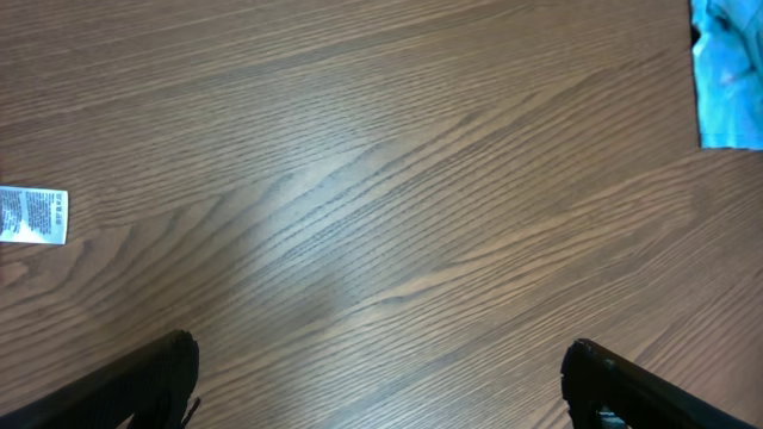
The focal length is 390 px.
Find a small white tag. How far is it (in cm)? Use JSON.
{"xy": [36, 207], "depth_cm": 25.6}
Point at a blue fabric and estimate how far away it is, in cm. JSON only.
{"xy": [727, 19], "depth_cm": 46.1}
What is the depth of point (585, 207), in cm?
39.4
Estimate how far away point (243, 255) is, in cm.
29.6
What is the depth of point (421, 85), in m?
0.350
